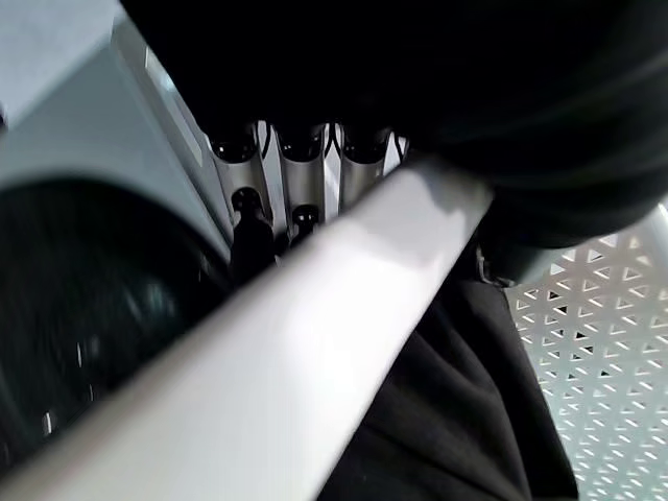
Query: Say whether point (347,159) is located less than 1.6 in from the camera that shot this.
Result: No.
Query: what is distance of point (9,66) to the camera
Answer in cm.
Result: Approximately 36.3 cm.
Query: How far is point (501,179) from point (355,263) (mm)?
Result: About 37 mm apart.
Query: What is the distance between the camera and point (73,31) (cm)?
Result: Close to 35.8 cm.
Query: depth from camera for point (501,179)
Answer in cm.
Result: It's 7.1 cm away.
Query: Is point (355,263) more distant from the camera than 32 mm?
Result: Yes.
